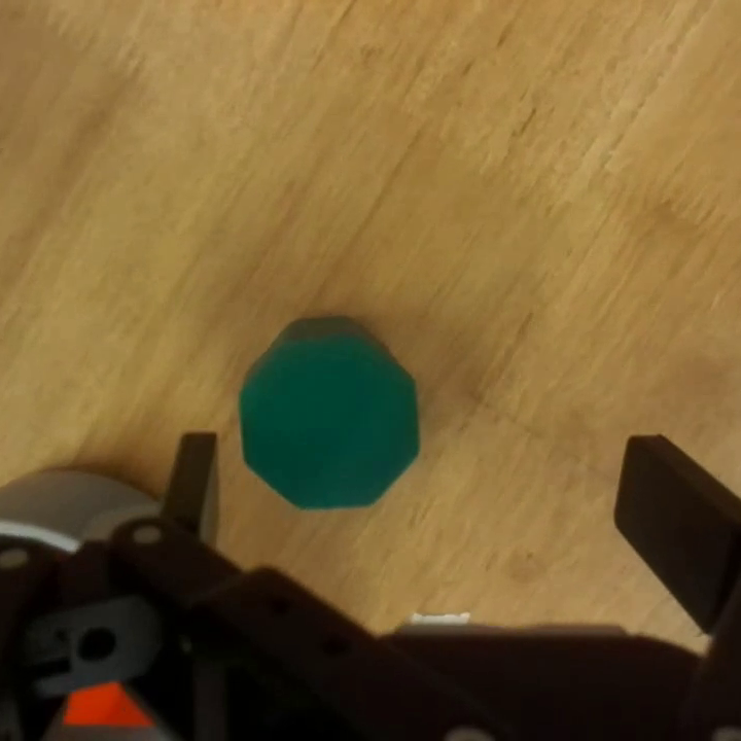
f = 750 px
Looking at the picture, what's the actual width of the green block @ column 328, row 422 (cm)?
My estimate is 3.9 centimeters.
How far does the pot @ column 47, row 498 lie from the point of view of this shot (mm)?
The depth is 171 millimeters.
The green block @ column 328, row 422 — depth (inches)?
Looks like 6.1 inches.
